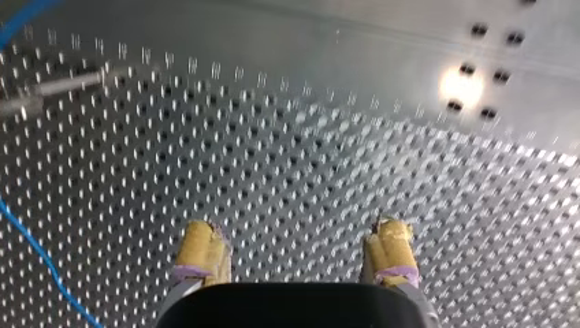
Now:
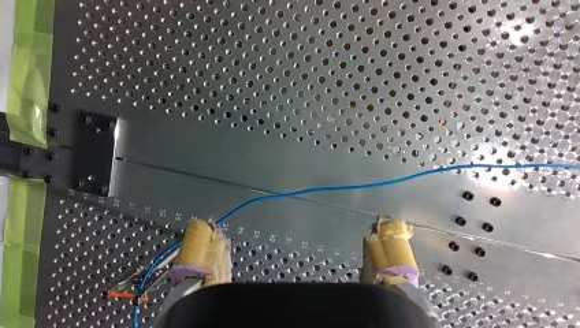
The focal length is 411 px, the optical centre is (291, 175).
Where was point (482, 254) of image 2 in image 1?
[504, 81]
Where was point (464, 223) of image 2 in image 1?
[483, 33]
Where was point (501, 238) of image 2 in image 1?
[532, 56]
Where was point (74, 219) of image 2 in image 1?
out of view
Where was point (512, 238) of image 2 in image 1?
[546, 56]
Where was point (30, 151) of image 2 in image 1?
out of view
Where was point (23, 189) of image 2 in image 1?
out of view
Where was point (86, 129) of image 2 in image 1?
out of view
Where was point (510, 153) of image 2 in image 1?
out of view
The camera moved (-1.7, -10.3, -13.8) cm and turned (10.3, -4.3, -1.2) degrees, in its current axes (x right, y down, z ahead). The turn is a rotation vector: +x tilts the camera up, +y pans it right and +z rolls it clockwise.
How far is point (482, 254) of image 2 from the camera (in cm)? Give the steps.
Match in image 1: (504, 81)
Lens distortion: small
Without the rotation = (504, 81) rotated by (-10.3, 4.3, 1.2) degrees = (540, 159)
Shift in y = 159 - 254 = -95 px
Pixels from centre = 159 - 175 = -16 px
Depth = (focal length × move down - pixels from centre × move ahead) / shift = (411 × (-10.3) - (-16) × (-13.8)) / (-95) = (-4233.3 - 220.8) / (-95) = -4454.1 / (-95) = 46.9 cm
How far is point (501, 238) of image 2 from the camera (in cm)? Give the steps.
Match in image 1: (532, 56)
Lens distortion: small
Without the rotation = (532, 56) rotated by (-10.3, 4.3, 1.2) degrees = (568, 135)
Shift in y = 135 - 238 = -103 px
Pixels from centre = 135 - 175 = -40 px
Depth = (focal length × move down - pixels from centre × move ahead) / shift = (411 × (-10.3) - (-40) × (-13.8)) / (-103) = (-4233.3 - 552) / (-103) = -4785.3 / (-103) = 46.5 cm
